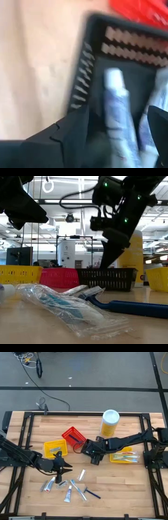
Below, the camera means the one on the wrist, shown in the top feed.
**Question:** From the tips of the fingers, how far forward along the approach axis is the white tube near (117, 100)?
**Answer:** Close to 2.6 cm.

